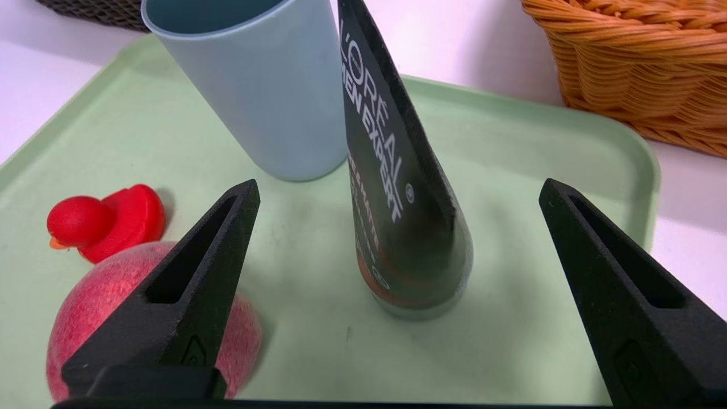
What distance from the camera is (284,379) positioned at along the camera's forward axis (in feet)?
0.554

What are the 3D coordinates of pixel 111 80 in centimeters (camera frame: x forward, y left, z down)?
(29.7, 20.7, -10.3)

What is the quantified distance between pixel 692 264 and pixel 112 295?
9.36 inches

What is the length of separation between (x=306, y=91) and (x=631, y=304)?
138 mm

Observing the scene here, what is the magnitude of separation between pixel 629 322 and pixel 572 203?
3.7 centimetres

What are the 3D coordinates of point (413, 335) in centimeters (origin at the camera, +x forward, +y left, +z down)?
(17.0, -2.2, 5.9)

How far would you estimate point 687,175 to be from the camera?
18.9cm

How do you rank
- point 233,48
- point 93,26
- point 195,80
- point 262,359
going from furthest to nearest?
point 93,26 > point 262,359 > point 195,80 > point 233,48

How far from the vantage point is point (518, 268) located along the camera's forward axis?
177 mm

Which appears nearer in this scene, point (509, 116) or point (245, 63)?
point (245, 63)

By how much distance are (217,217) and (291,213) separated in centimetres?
11.2

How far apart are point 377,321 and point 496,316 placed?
0.055 meters

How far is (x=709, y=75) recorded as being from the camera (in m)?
0.141

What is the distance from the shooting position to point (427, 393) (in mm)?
157

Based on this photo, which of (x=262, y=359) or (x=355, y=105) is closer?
(x=355, y=105)

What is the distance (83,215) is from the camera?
184 mm

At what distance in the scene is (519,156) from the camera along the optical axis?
0.208 meters

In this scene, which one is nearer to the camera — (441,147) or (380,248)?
(380,248)

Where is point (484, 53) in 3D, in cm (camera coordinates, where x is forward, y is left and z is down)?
(25.5, -8.2, -10.6)

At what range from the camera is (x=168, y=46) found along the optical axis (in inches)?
5.29

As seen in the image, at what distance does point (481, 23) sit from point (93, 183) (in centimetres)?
29.7

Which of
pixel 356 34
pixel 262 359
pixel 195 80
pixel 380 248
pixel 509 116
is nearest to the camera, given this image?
pixel 356 34

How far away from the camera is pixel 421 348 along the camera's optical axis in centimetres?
16.6
